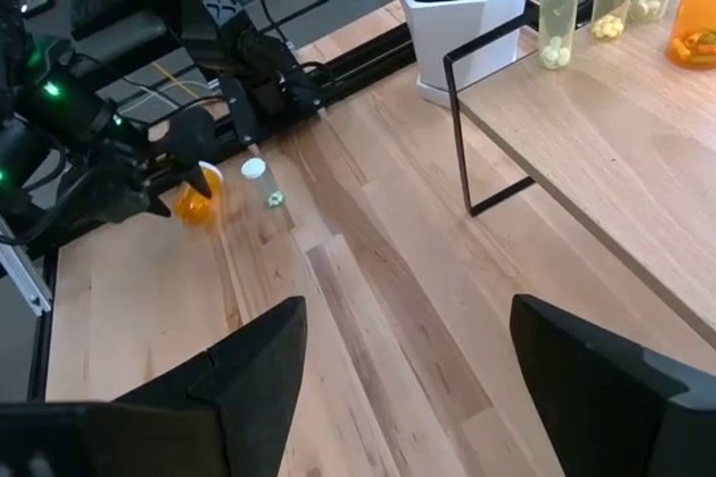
The white cap near <255, 164> closer than 7.4 inches to the fingertips?
No.
